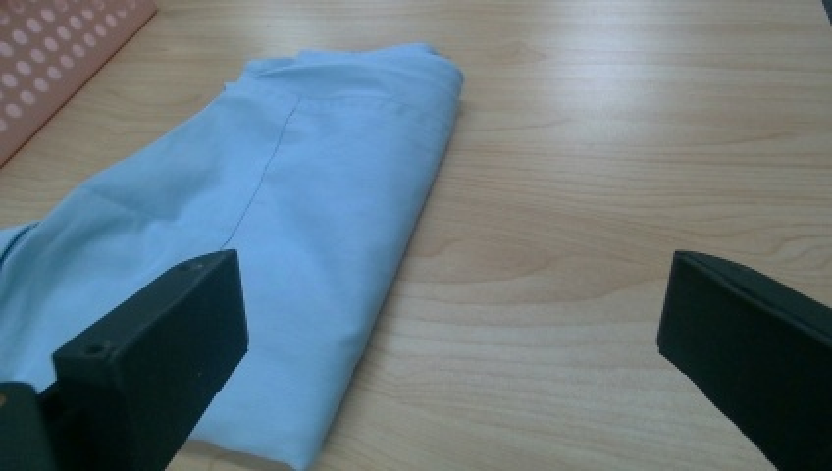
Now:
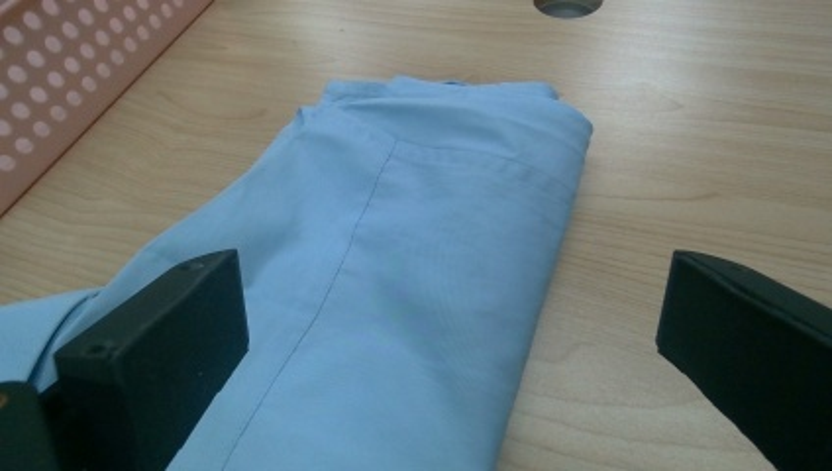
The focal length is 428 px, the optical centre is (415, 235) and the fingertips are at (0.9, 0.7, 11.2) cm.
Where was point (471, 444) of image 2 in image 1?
[355, 321]
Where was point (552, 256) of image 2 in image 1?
[425, 173]
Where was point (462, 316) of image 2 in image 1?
[352, 227]
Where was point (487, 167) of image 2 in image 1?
[368, 107]
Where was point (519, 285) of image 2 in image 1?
[392, 193]
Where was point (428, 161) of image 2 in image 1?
[324, 110]
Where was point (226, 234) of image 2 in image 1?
[152, 176]
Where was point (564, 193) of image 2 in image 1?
[436, 124]
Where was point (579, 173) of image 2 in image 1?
[453, 111]
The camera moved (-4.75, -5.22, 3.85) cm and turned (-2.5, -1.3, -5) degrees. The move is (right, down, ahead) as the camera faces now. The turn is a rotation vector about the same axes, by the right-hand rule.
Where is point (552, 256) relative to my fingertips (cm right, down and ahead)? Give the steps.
Same point in image 1: (425, 173)
Lens distortion: small
With the camera's turn undone = (425, 173) rotated by (2.5, 1.3, 5) degrees = (441, 155)
Shift in x = 441 − 552 = -111 px
Pixels from centre = 441 − 415 = 26 px
Depth = (focal length × move right − pixels from centre × move ahead) ÷ shift = (428 × (-4.75) − 26 × 3.85) ÷ (-111) = (-2033 − 100.1) ÷ (-111) = -2133.1 ÷ (-111) = 19.2 cm
Right of the camera = (x − centre x) × depth ÷ focal length = (552 − 415) × 19.2 ÷ 428 = 6.1 cm
Down from the camera = (y − centre y) × depth ÷ focal length = (256 − 235) × 19.2 ÷ 428 = 0.9 cm
From the fingertips = (right, down, depth) − fingertips = (6.1, 0.9, 19.2) − (0.9, 0.7, 11.2) = (5.2, 0.2, 8.0) cm
Between the fingers? no
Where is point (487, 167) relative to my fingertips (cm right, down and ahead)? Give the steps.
Same point in image 1: (368, 107)
Lens distortion: small
With the camera's turn undone = (368, 107) rotated by (2.5, 1.3, 5) degrees = (389, 83)
Shift in x = 389 − 487 = -98 px
Pixels from centre = 389 − 415 = -26 px
Depth = (focal length × move right − pixels from centre × move ahead) ÷ shift = (428 × (-4.75) − (-26) × 3.85) ÷ (-98) = (-2033 − (-100.1)) ÷ (-98) = -1932.9 ÷ (-98) = 19.7 cm
Right of the camera = (x − centre x) × depth ÷ focal length = (487 − 415) × 19.7 ÷ 428 = 3.3 cm
Down from the camera = (y − centre y) × depth ÷ focal length = (167 − 235) × 19.7 ÷ 428 = -3.1 cm
From the fingertips = (right, down, depth) − fingertips = (3.3, -3.1, 19.7) − (0.9, 0.7, 11.2) = (2.4, -3.8, 8.5) cm
Between the fingers? no
